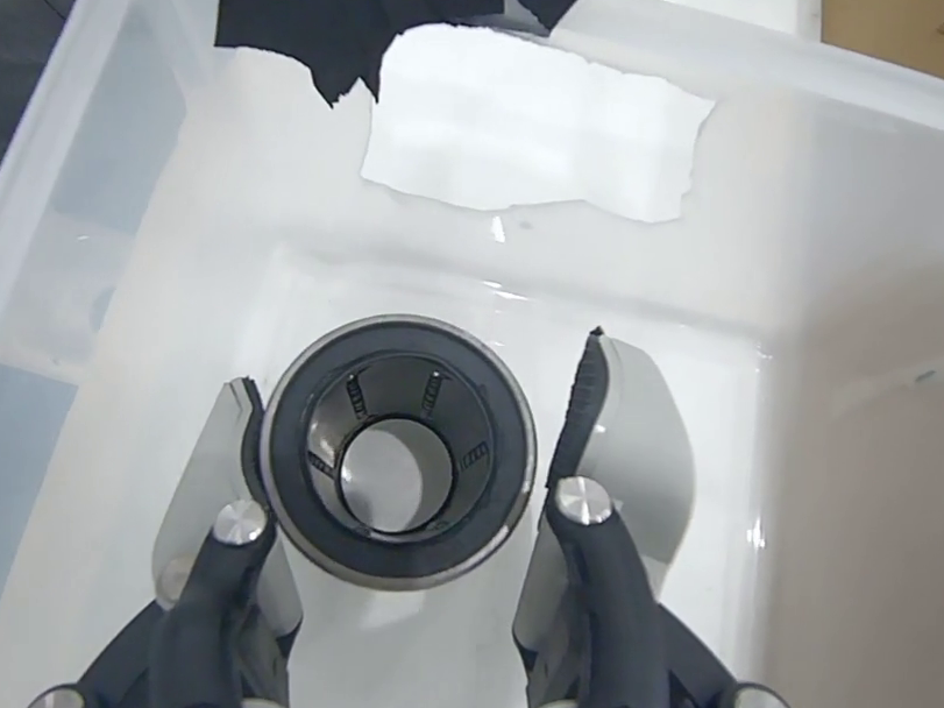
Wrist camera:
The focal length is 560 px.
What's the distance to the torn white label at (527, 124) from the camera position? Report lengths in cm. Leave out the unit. 12.1
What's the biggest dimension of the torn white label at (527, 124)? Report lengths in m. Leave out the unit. 0.071
